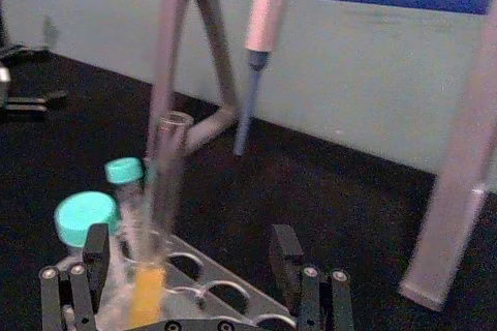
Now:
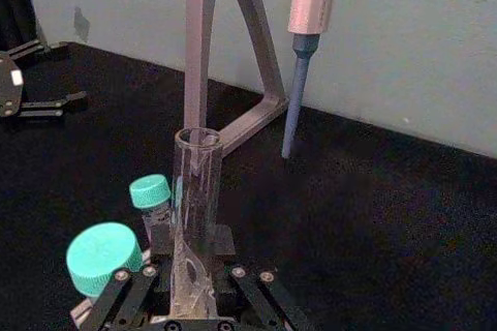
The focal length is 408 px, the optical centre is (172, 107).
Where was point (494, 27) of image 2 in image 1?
[405, 58]
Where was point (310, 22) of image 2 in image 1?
[263, 42]
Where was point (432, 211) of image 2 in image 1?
[354, 204]
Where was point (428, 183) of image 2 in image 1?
[352, 183]
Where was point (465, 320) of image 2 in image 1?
[371, 283]
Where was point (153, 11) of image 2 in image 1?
[123, 25]
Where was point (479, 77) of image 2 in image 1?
[394, 97]
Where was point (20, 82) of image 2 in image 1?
[5, 78]
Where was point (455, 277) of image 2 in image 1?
[367, 253]
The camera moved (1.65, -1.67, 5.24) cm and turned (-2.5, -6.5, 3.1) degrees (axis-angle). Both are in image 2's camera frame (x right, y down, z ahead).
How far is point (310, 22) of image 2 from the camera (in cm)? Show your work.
In image 1: (263, 42)
Lens distortion: small
Without the rotation = (263, 42) rotated by (2.5, 6.5, -3.1) degrees = (310, 15)
Disparity in y = 15 - 22 = -7 px, too small to triangulate
Depth ≈ 26.3 cm
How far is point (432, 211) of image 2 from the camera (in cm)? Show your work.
In image 1: (354, 204)
Lens distortion: small
Without the rotation = (354, 204) rotated by (2.5, 6.5, -3.1) degrees = (416, 179)
Disparity in y = 179 - 211 = -32 px
Pixels from centre = 179 - 107 = 72 px
Depth = (focal length * move down - pixels from centre * move ahead) / disparity = (408 * (-1.67) - 72 * 5.24) / (-32) = (-681.36 - 377.28) / (-32) = -1058.64 / (-32) = 33.1 cm
